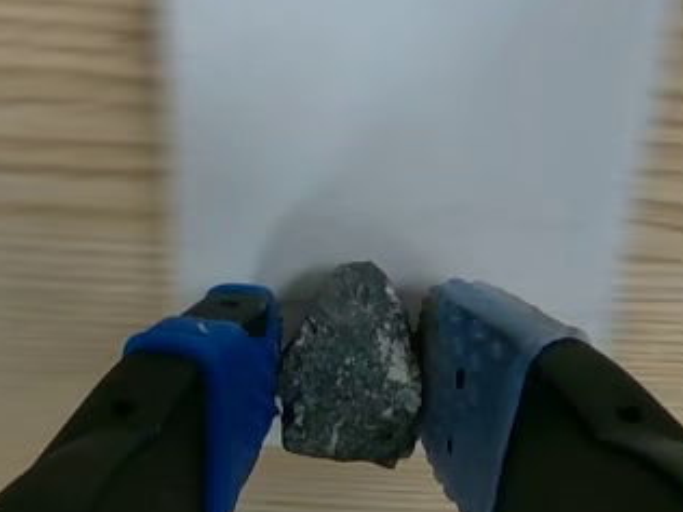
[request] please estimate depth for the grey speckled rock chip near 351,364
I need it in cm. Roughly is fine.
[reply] 13
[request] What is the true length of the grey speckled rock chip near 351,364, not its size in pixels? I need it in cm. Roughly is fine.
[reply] 3
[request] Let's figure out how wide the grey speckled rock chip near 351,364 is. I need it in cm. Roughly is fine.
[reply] 2
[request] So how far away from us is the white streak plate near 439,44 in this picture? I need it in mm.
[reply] 102
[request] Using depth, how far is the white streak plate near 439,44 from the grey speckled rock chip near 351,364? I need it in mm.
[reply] 48
